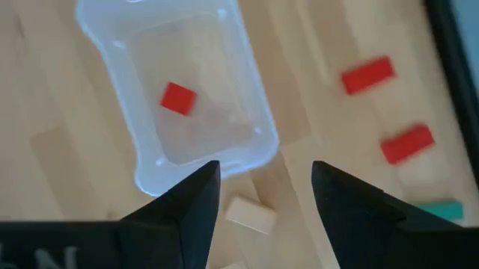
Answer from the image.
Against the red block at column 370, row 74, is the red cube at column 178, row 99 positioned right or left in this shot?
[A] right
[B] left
B
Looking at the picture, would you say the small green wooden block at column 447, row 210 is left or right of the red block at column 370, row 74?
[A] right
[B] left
A
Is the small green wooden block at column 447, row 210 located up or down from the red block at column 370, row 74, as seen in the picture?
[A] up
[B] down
B
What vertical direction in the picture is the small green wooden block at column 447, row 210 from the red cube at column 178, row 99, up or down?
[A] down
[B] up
A
